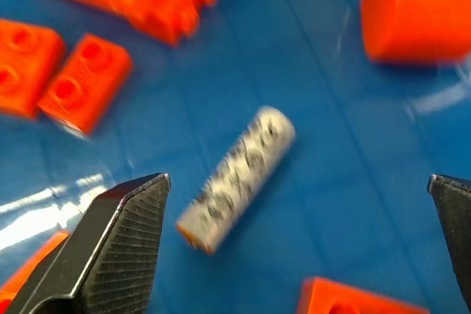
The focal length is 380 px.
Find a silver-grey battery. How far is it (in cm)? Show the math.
Location: (207, 220)
Edges: (190, 243), (284, 116)
Apparent size = sqrt((284 - 190)^2 + (243 - 116)^2) = 158 px
True size ≈ 5.1 cm
Distance from the camera = focal length * true size / apparent size = 380 * 5.1 / 158 = 12.3 cm
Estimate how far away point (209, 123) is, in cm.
13.5
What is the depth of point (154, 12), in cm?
13.4
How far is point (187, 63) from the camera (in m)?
0.14
